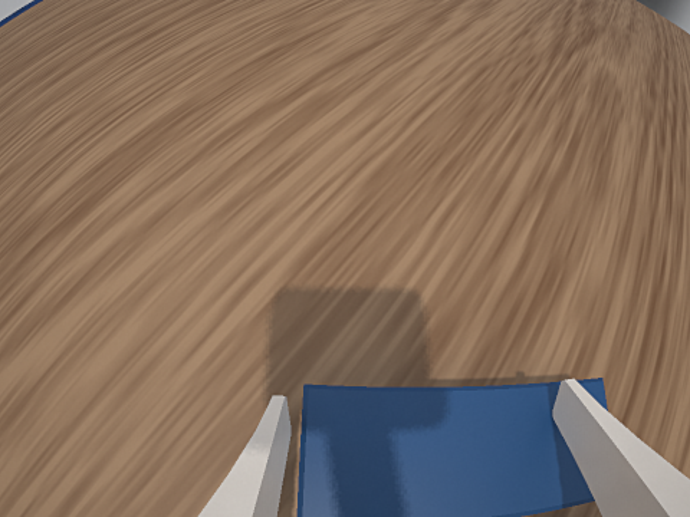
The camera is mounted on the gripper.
How far away does the block at (x=437, y=451) sit from the point where this was shot?
3.6 inches.
Would you say point (x=81, y=356) or point (x=677, y=59) is farther from the camera?
Point (x=677, y=59).
What is the range offset of point (x=384, y=66) behind point (x=301, y=178)?
2.0 inches.
What depth would a depth sensor at the camera report for point (x=608, y=32)?
12.1 inches.
How far away does point (x=115, y=352) sit from the point where this was shot?
4.9 inches.
how far is it the block at (x=437, y=451) to point (x=115, y=352)
4.4 inches.
Point (x=608, y=32) to point (x=384, y=66), how far?
11.7 inches.
